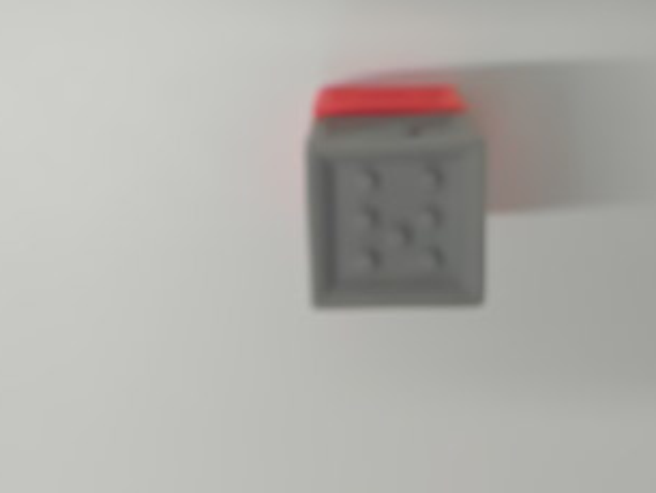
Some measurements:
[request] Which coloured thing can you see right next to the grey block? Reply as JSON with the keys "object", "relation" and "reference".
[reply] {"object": "red block-like piece", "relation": "next to", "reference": "grey block"}
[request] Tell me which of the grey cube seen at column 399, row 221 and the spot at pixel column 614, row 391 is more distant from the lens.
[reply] the spot at pixel column 614, row 391
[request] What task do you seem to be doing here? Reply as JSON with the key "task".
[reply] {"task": "handling or stacking toy blocks"}
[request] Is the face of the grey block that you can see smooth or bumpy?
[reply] Bumpy, with raised dots
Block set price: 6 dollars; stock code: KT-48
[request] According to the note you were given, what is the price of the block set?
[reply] The block set costs 6 dollars.
